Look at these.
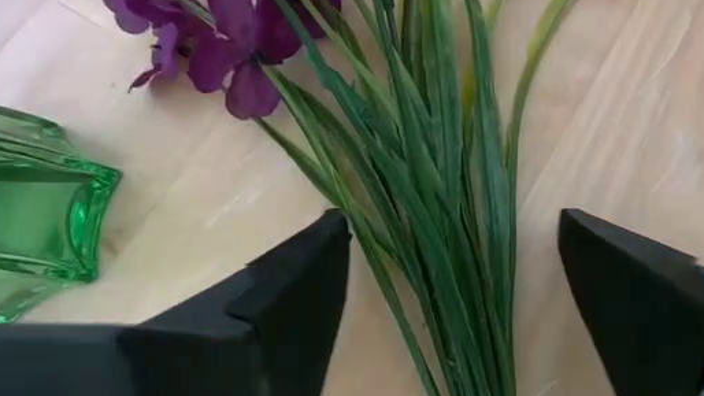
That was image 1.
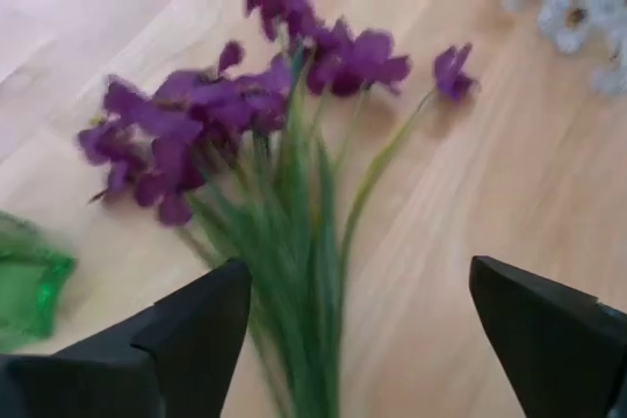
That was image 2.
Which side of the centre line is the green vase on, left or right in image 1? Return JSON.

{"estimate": "left"}

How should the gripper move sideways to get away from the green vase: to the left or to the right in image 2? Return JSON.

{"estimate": "right"}

